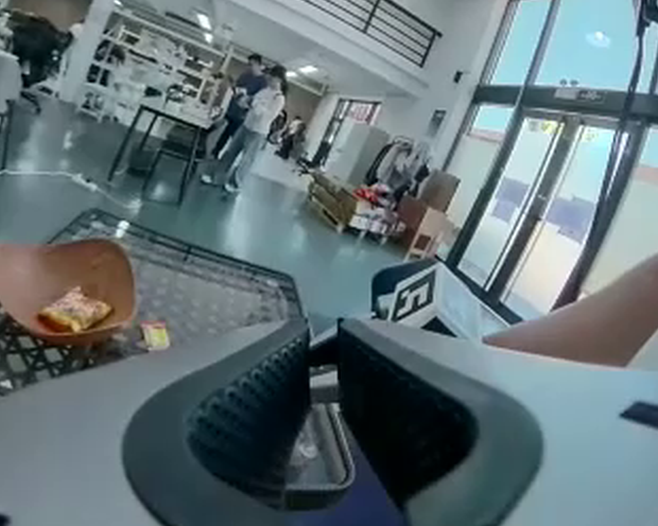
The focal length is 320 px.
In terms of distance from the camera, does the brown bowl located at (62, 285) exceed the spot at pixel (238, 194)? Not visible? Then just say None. No.
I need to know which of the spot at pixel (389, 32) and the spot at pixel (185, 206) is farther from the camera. The spot at pixel (389, 32).
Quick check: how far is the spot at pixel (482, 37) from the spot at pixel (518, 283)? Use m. Roughly 3.60 m.
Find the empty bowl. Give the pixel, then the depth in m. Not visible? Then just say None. None
